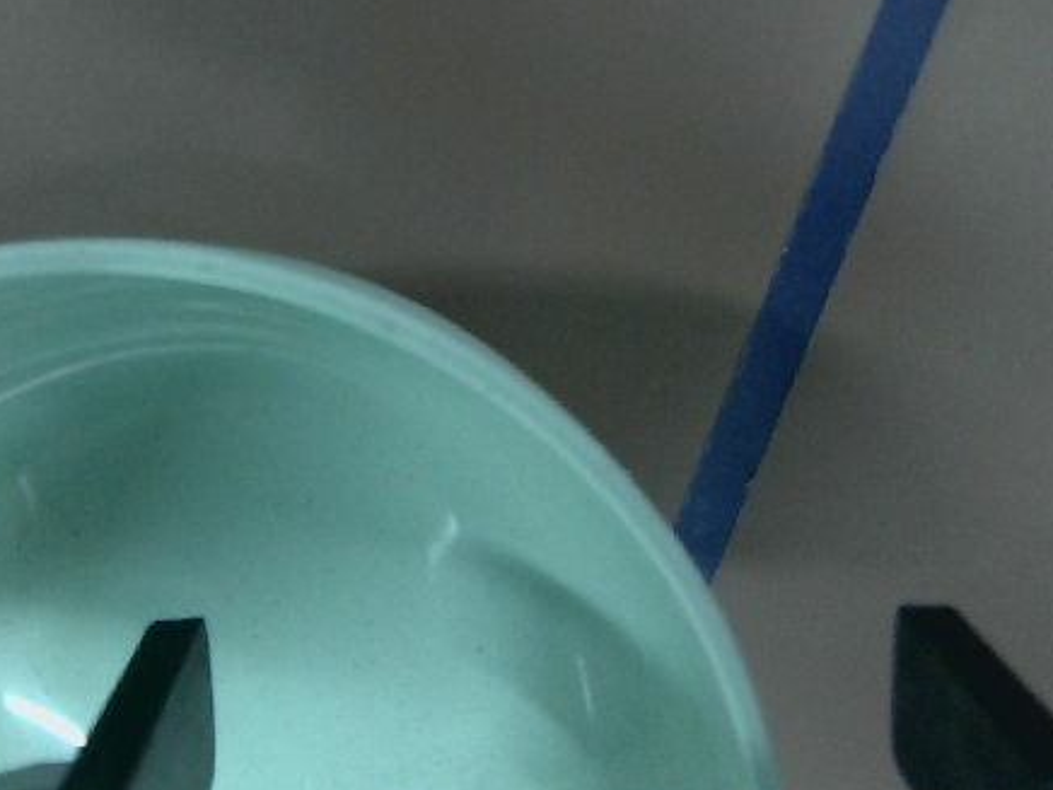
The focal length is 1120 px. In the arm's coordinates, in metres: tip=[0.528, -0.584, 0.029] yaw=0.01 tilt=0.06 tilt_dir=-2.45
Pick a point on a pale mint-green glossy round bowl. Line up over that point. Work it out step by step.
Pale mint-green glossy round bowl: pixel (160, 474)
Where the gripper would land: (541, 568)
Gap right in the picture ~ -0.062 m
Gap up in the picture ~ 0.017 m
Picture right, in the arm's axes = (cos(yaw), sin(yaw)) = (cos(0.01), sin(0.01)) = (1.000, 0.010)
Picture up, in the arm's axes = (-sin(yaw), cos(yaw)) = (-0.010, 1.000)
Move = gap right * picture right + gap up * picture up = -0.062 * (1.000, 0.010) + 0.017 * (-0.010, 1.000) = (-0.062, 0.016) m
Goal = tip + move = (0.528, -0.584) + (-0.062, 0.016) = (0.466, -0.568) m
Length of the move = sqrt((-0.062)**2 + 0.016**2) = 0.064 m
Lined up before moving (within 0.02 m)? 0.064 >= 0.02, so no
